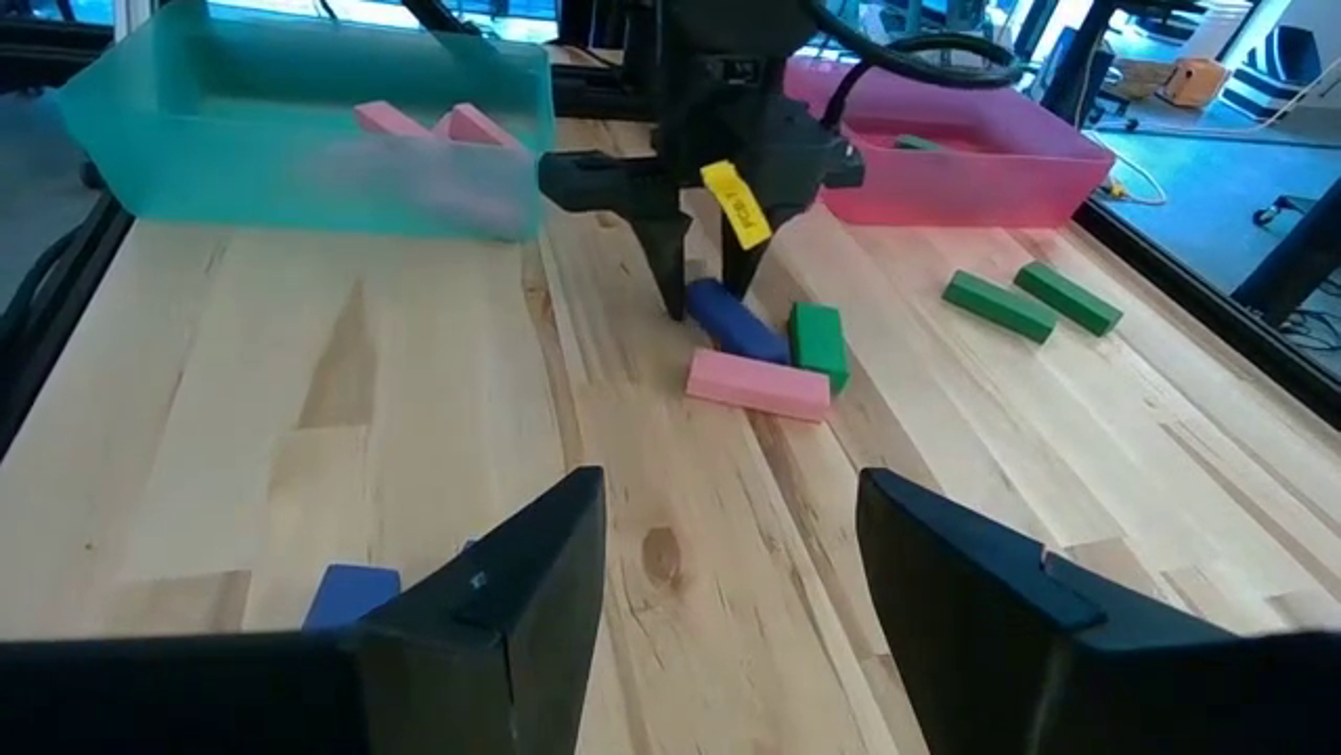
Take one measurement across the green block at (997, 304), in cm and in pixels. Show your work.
Real span ≈ 7.3 cm
Edge pixels: (950, 283), (1053, 329)
Span in the image = √((1053 - 950)² + (329 - 283)²) = 113 px
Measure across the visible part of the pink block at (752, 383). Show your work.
Real span ≈ 7.4 cm
Edge pixels: (690, 370), (829, 400)
Span in the image = √((829 - 690)² + (400 - 370)²) = 142 px
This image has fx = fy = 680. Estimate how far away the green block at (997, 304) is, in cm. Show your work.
Distance = focal length · real span / span in the image = 680 · 7.3 / 113 = 43.9 cm
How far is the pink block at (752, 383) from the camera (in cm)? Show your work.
Distance = focal length · real span / span in the image = 680 · 7.4 / 142 = 35.4 cm
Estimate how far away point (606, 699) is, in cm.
24.0
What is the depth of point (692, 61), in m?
0.318
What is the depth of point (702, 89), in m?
0.324
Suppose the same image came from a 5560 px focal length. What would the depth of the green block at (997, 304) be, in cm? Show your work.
Distance = focal length · real span / span in the image = 5560 · 7.3 / 113 = 359.2 cm
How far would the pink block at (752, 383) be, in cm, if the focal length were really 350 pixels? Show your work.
Distance = focal length · real span / span in the image = 350 · 7.4 / 142 = 18.2 cm
